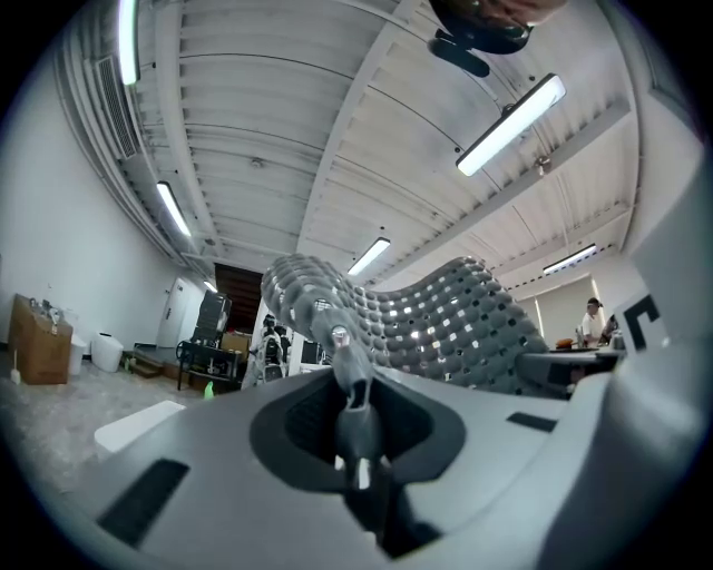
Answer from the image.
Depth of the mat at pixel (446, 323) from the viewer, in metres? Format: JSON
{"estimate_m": 0.213}
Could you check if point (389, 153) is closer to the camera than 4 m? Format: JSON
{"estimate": true}
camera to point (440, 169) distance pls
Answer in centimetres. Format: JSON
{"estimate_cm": 162.9}
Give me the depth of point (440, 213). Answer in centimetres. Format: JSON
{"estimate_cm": 226.1}
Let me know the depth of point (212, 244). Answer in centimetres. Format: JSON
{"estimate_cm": 287.7}
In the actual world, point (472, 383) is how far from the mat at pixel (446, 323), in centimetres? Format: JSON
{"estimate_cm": 9.1}
